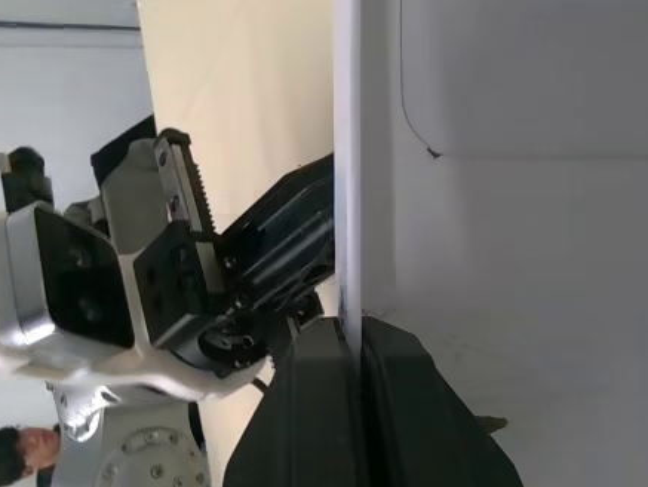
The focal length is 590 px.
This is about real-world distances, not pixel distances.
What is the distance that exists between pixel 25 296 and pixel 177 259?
4.4 cm

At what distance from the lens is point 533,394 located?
0.355 feet

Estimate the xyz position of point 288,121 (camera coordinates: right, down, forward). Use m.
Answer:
(-0.021, -0.072, 0.350)

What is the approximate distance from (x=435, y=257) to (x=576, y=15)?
0.057 meters

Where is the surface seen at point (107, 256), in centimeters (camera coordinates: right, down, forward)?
(-6.6, 0.4, 17.5)

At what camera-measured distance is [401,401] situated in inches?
2.69

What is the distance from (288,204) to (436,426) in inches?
4.12

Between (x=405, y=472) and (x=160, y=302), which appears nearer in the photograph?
(x=405, y=472)

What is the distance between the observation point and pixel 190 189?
19.0 centimetres

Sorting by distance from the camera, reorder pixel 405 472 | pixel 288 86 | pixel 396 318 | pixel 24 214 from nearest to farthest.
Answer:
1. pixel 405 472
2. pixel 396 318
3. pixel 24 214
4. pixel 288 86

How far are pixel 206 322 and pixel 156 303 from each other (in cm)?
1.7

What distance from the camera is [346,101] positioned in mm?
87

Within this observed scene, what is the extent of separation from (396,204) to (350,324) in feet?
0.108

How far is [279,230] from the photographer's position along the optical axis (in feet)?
0.537

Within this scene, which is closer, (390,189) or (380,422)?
(380,422)

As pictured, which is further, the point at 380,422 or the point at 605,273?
the point at 605,273

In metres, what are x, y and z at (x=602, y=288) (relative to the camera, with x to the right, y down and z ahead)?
(0.053, 0.009, 0.114)

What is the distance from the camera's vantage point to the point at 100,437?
23.5 centimetres

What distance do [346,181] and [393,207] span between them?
0.024 meters

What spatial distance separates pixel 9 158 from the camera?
0.193 metres

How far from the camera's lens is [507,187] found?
0.113 meters

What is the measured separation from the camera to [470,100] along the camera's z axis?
0.376ft

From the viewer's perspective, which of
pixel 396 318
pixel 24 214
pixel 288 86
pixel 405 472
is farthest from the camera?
pixel 288 86
